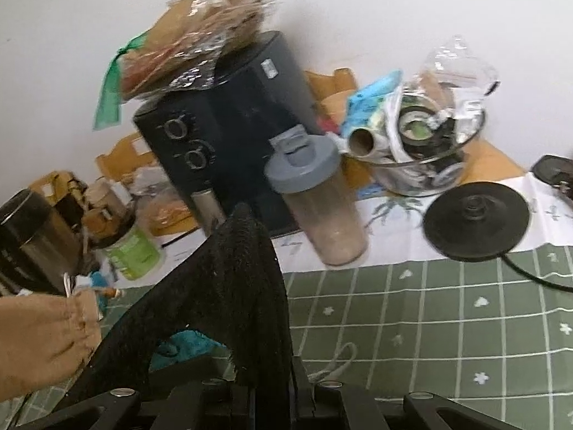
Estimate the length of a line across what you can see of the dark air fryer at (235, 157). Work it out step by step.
True size ≈ 24.9 cm
Edges: (178, 192), (314, 111)
Size in the image = sqrt((314 - 178)^2 + (192 - 111)^2) = 158 px
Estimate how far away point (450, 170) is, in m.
0.53
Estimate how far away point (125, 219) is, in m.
0.73
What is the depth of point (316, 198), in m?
0.48
